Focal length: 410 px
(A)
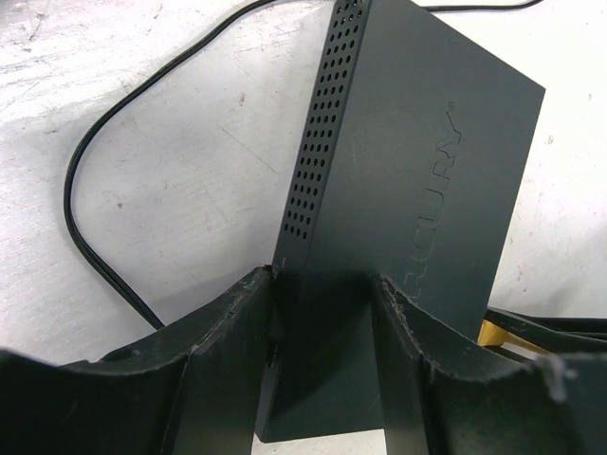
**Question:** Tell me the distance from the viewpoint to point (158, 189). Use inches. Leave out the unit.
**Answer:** 5.3

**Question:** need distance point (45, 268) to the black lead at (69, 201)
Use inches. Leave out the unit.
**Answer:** 0.8

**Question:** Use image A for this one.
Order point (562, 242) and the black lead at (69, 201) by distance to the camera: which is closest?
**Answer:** black lead at (69, 201)

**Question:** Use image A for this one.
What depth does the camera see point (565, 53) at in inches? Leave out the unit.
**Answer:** 8.4

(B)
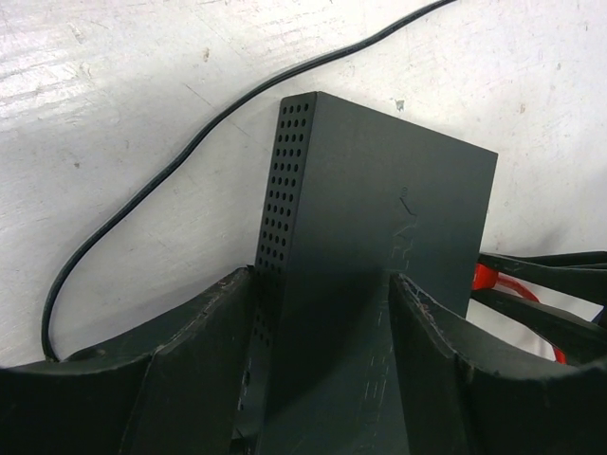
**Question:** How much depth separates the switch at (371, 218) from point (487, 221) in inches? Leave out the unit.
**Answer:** 2.9

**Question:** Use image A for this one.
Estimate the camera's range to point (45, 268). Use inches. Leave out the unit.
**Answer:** 4.9

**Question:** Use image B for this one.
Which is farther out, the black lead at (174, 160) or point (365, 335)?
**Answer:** point (365, 335)

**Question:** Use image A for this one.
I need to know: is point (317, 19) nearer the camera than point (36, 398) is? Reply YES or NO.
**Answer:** NO

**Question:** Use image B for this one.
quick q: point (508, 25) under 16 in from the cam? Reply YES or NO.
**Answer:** YES

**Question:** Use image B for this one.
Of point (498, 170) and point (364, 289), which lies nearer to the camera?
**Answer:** point (364, 289)

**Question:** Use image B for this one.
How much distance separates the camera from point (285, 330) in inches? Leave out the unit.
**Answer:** 5.4

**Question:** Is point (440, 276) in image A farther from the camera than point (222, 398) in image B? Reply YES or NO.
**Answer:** YES

